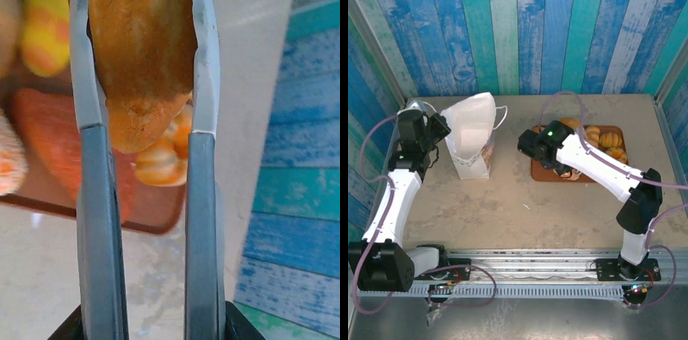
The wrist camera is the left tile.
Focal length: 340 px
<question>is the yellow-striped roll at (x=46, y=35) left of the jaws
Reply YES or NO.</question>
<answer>YES.</answer>
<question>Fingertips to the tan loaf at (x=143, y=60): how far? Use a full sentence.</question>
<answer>The straight-line distance between the gripper tips and the tan loaf at (x=143, y=60) is 3.1 in.</answer>
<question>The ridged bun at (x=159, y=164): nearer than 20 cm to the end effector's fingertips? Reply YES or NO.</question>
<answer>NO.</answer>
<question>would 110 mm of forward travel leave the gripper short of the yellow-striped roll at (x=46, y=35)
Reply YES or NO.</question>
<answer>YES.</answer>
